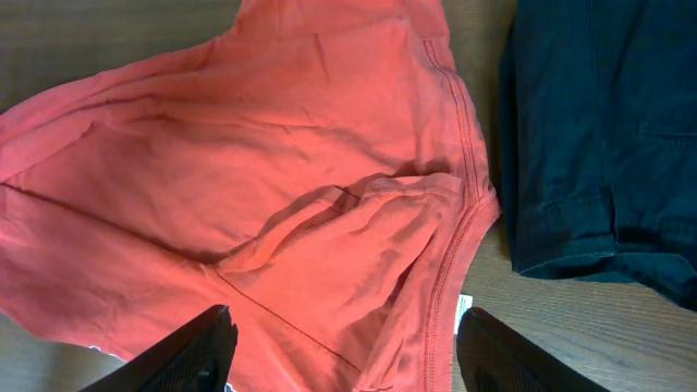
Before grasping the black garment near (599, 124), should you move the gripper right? Yes.
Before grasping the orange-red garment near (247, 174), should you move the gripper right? No.
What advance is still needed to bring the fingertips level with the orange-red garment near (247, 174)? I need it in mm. Approx. 245 mm.
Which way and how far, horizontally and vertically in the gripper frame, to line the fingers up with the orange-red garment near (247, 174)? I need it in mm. You'd move 95 mm left and 52 mm down.
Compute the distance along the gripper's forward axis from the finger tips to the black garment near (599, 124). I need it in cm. Around 15.7 cm to go.
